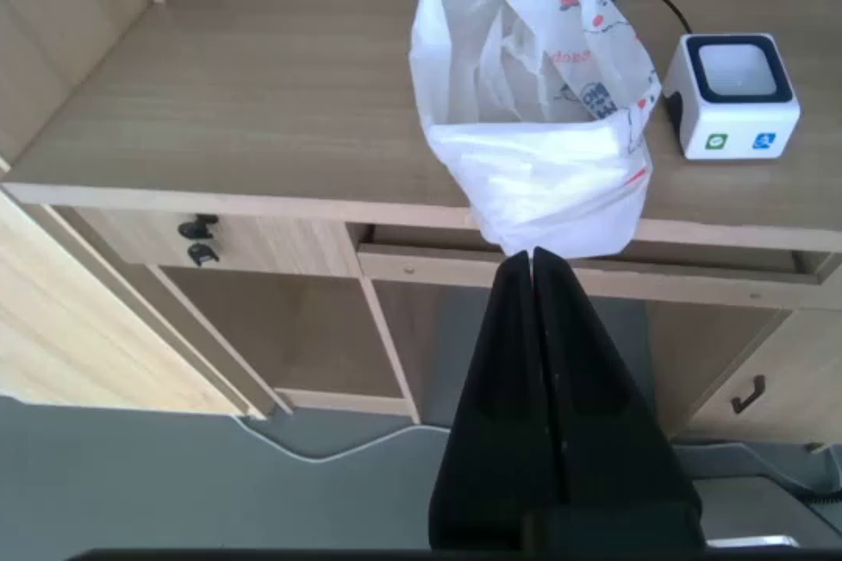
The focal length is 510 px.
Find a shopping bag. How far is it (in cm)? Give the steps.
Position in the image: (535, 172)
Endpoints: (423, 129), (644, 129)
Span in pixels = 644 - 423 = 221 px
Real span: about 16.4 cm
Depth = focal length * real span / span in pixels = 510 * 16.4 / 221 = 37.8 cm
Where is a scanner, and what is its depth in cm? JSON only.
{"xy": [735, 94], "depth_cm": 43.8}
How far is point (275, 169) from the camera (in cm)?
46.2
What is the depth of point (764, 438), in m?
0.899
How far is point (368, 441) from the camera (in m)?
0.993
